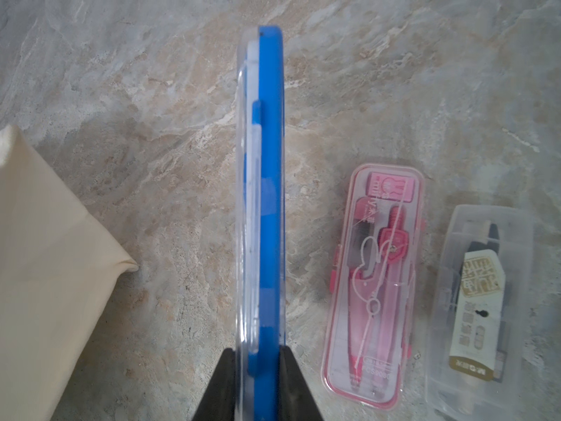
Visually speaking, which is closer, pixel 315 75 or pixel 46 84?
pixel 315 75

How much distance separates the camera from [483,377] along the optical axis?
6.25 inches

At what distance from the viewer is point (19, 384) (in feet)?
0.422

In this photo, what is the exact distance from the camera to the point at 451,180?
0.200 metres

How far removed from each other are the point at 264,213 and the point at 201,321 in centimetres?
15.8

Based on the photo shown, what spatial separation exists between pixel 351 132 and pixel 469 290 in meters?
0.141

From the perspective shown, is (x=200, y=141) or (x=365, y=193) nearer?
(x=365, y=193)

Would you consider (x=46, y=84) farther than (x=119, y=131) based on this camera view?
Yes

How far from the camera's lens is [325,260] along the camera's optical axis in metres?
0.198

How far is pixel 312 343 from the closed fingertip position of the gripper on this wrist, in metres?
0.106

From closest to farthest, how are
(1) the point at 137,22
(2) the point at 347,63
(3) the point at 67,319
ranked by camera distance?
(3) the point at 67,319 < (2) the point at 347,63 < (1) the point at 137,22

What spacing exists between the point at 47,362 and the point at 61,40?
1.287ft

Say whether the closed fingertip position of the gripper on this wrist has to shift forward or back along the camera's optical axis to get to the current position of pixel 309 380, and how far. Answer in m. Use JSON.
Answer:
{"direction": "forward", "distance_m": 0.086}

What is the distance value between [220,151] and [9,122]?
322 mm

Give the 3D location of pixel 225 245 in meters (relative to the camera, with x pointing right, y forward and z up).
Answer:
(-0.051, 0.209, -0.030)

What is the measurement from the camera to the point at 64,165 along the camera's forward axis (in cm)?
25.7

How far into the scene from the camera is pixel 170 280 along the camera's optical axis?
208mm

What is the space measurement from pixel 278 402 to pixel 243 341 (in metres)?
0.021

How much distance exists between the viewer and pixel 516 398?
0.163 meters

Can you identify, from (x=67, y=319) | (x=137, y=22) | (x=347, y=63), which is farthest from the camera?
(x=137, y=22)

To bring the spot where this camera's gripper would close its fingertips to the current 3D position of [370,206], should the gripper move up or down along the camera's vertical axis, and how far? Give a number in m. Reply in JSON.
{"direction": "up", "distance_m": 0.057}

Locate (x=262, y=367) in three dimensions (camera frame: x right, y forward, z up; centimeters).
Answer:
(-0.6, 7.6, -4.9)

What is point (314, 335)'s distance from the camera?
0.607 ft

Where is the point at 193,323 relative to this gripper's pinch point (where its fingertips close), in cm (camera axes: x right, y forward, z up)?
(-6.7, 10.4, -3.8)

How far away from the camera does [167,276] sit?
209mm

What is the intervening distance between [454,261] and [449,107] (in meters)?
0.117

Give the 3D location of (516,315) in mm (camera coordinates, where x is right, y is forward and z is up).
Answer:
(157, 174, -66)
